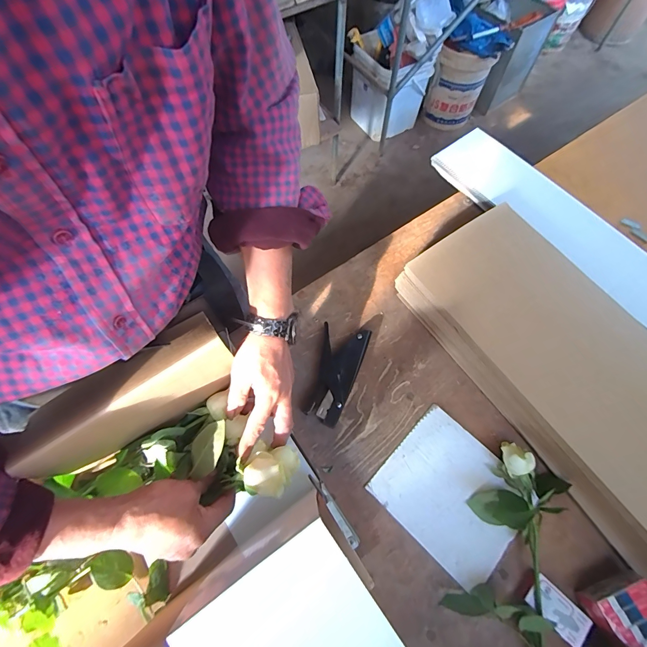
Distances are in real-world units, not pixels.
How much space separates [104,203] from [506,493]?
0.534 meters

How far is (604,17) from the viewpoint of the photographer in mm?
1733

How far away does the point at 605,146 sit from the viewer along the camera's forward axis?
0.694m

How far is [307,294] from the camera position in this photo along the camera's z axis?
1.861 feet

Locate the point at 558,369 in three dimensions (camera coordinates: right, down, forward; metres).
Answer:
(0.302, 0.059, 0.436)

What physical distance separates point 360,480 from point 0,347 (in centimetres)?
40.4

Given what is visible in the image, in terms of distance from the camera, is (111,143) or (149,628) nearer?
(111,143)

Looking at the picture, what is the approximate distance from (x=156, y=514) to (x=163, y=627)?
0.090m

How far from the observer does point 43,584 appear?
0.369 metres

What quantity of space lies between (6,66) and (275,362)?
0.304 meters

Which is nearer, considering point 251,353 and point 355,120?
point 251,353

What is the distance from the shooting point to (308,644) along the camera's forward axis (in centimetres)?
23.6

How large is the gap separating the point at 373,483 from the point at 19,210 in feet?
1.487

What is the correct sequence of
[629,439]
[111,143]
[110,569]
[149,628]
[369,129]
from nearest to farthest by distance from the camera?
[111,143]
[149,628]
[110,569]
[629,439]
[369,129]

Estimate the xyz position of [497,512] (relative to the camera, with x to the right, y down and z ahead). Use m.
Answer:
(0.221, 0.240, 0.431)

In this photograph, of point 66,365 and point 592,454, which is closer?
point 66,365

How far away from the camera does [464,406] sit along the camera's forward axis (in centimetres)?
50.7

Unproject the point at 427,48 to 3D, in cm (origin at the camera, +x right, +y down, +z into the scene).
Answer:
(39.9, -105.3, 129.6)

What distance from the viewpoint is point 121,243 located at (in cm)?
25.3

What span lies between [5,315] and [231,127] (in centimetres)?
23.4

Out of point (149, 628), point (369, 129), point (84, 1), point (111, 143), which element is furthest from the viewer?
point (369, 129)

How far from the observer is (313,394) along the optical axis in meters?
0.496

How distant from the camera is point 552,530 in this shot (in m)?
0.443
